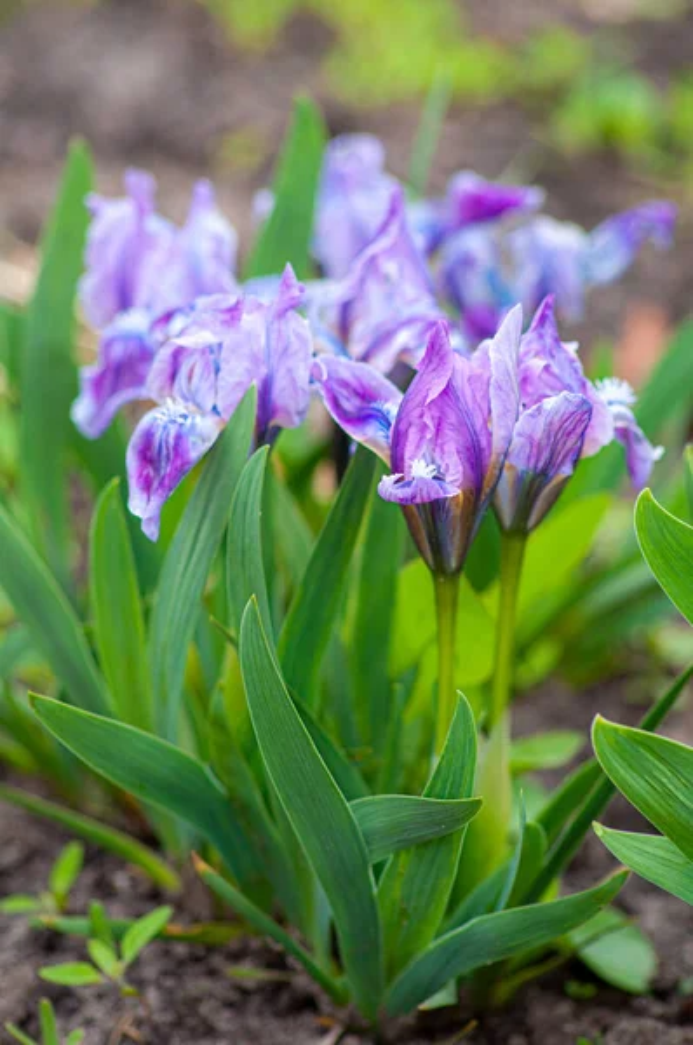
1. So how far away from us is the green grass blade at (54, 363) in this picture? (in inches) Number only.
21.6
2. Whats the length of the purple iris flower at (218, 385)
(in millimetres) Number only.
66
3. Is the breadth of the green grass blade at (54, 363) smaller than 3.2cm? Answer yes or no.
yes
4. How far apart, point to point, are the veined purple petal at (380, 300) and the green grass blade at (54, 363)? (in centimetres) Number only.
12.1
